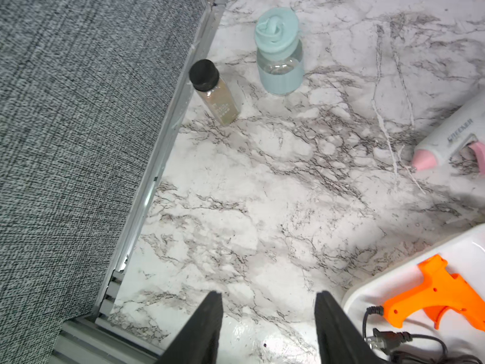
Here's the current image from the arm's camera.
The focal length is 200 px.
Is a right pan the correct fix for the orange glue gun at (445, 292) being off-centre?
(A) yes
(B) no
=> (A) yes
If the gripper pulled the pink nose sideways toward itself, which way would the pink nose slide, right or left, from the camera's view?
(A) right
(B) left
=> (B) left
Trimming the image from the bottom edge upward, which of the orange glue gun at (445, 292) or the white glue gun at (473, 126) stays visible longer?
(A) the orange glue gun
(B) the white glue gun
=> (B) the white glue gun
